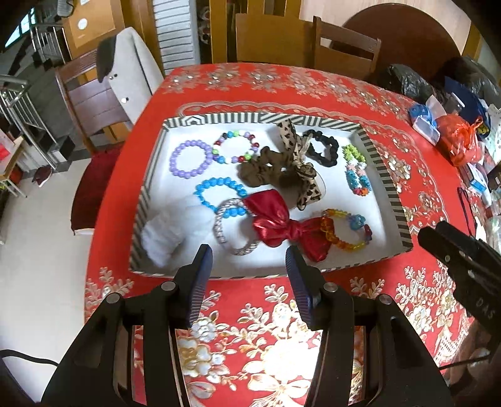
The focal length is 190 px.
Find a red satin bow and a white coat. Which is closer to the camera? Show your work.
Red satin bow: at (274, 226), depth ≈ 19.6 cm
White coat: at (134, 77), depth ≈ 52.8 cm
Depths: 19.6 < 52.8
Closer: red satin bow
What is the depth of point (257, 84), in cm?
38.5
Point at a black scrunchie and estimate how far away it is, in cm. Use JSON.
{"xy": [326, 140], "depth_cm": 28.6}
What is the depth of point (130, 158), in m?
0.27
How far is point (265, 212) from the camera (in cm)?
20.6
